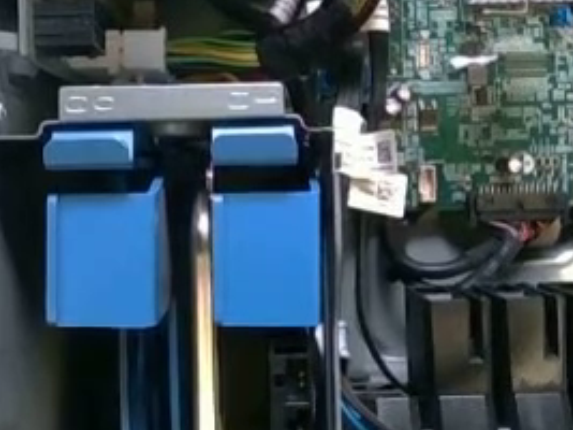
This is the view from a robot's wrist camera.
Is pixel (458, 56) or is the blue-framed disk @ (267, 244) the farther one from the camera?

pixel (458, 56)

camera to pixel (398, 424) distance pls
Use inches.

9.1 in

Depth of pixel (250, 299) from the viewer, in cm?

16.6 cm

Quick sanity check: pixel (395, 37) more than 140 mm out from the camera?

yes

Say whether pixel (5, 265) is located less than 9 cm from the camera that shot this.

no

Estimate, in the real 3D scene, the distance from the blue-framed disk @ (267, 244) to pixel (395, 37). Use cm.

15.8 cm

